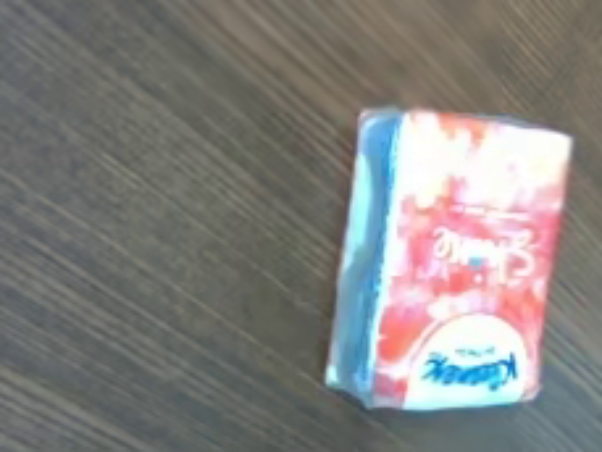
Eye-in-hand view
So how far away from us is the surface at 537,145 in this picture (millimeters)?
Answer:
~216 millimeters
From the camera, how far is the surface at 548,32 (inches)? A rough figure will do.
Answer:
~10 inches
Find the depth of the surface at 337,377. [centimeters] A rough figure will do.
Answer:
~22 centimeters
